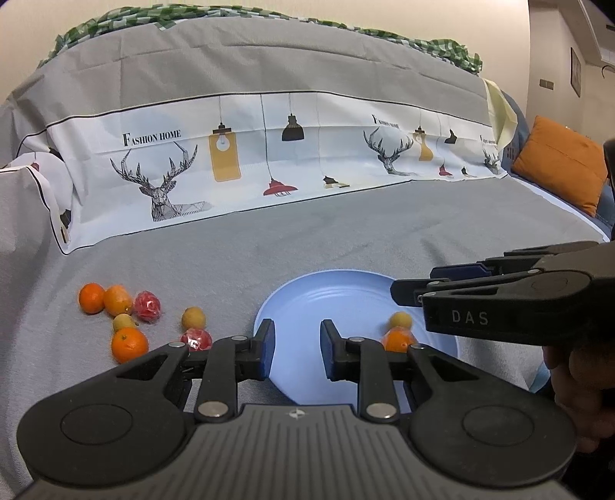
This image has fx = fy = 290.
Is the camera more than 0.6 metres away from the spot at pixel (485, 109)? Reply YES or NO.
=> YES
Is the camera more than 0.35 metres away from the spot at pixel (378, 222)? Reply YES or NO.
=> YES
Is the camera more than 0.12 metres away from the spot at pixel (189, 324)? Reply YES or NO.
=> YES
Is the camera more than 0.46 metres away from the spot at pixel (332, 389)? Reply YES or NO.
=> NO
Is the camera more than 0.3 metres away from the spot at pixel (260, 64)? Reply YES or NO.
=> YES
